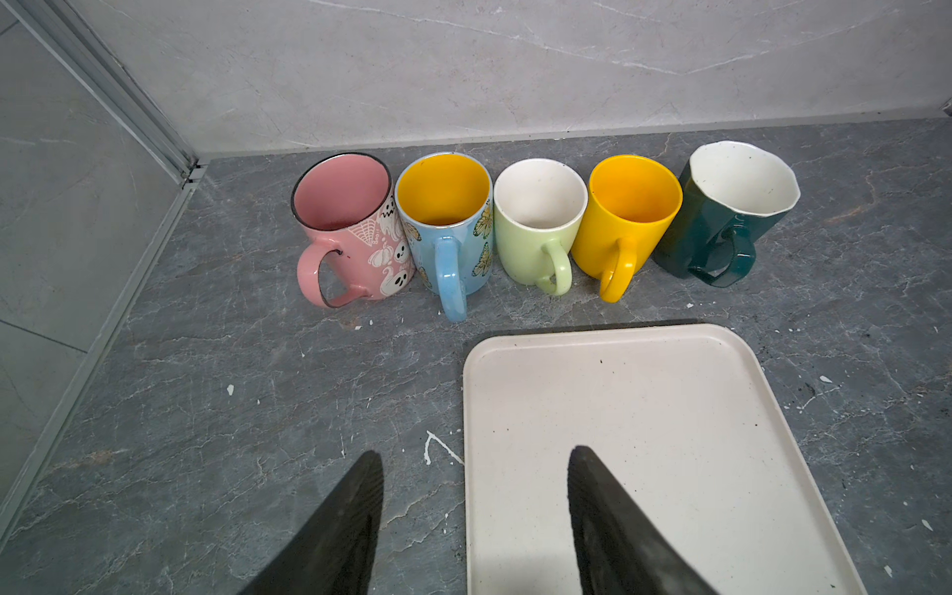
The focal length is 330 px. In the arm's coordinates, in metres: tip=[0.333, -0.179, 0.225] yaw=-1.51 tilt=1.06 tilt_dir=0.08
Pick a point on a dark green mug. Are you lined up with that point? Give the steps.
Dark green mug: at (739, 182)
Where the gripper would land, going straight down: (483, 506)
Error right in the image ≈ 0.251 m
Error up in the image ≈ 0.238 m
Image right, in the arm's axes = (cos(yaw), sin(yaw)) = (cos(-1.51), sin(-1.51)) = (0.061, -0.998)
Image up, in the arm's axes = (-sin(yaw), cos(yaw)) = (0.998, 0.061)
Move = error right × image right + error up × image up = 0.251 × (0.061, -0.998) + 0.238 × (0.998, 0.061) = (0.253, -0.236) m
New position = tip + move = (0.333, -0.179) + (0.253, -0.236) = (0.586, -0.415) m
Distance to move = √(0.253² + (-0.236)²) = 0.346 m
Lined up (within 0.02 m)? 0.346 ≥ 0.02, so no
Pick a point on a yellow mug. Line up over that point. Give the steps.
Yellow mug: at (636, 197)
Where the gripper would land, going straight down: (483, 506)
Error right in the image ≈ 0.163 m
Error up in the image ≈ 0.245 m
Image right, in the arm's axes = (cos(yaw), sin(yaw)) = (cos(-1.51), sin(-1.51)) = (0.061, -0.998)
Image up, in the arm's axes = (-sin(yaw), cos(yaw)) = (0.998, 0.061)
Move = error right × image right + error up × image up = 0.163 × (0.061, -0.998) + 0.245 × (0.998, 0.061) = (0.254, -0.148) m
New position = tip + move = (0.333, -0.179) + (0.254, -0.148) = (0.587, -0.327) m
Distance to move = √(0.254² + (-0.148)²) = 0.294 m
Lined up already (within 0.02 m)? 0.294 ≥ 0.02, so no
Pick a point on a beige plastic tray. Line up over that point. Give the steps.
Beige plastic tray: at (662, 395)
Where the gripper would land, going straight down: (483, 506)
Error right in the image ≈ 0.165 m
Error up in the image ≈ 0.077 m
Image right, in the arm's axes = (cos(yaw), sin(yaw)) = (cos(-1.51), sin(-1.51)) = (0.061, -0.998)
Image up, in the arm's axes = (-sin(yaw), cos(yaw)) = (0.998, 0.061)
Move = error right × image right + error up × image up = 0.165 × (0.061, -0.998) + 0.077 × (0.998, 0.061) = (0.087, -0.160) m
New position = tip + move = (0.333, -0.179) + (0.087, -0.160) = (0.420, -0.339) m
Distance to move = √(0.087² + (-0.160)²) = 0.182 m
Lined up already (within 0.02 m)? 0.182 ≥ 0.02, so no
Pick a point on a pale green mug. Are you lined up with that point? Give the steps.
Pale green mug: at (540, 195)
Where the gripper would land, going straight down: (483, 506)
Error right in the image ≈ 0.064 m
Error up in the image ≈ 0.243 m
Image right, in the arm's axes = (cos(yaw), sin(yaw)) = (cos(-1.51), sin(-1.51)) = (0.061, -0.998)
Image up, in the arm's axes = (-sin(yaw), cos(yaw)) = (0.998, 0.061)
Move = error right × image right + error up × image up = 0.064 × (0.061, -0.998) + 0.243 × (0.998, 0.061) = (0.246, -0.049) m
New position = tip + move = (0.333, -0.179) + (0.246, -0.049) = (0.579, -0.228) m
Distance to move = √(0.246² + (-0.049)²) = 0.251 m
Lined up (within 0.02 m)? 0.251 ≥ 0.02, so no
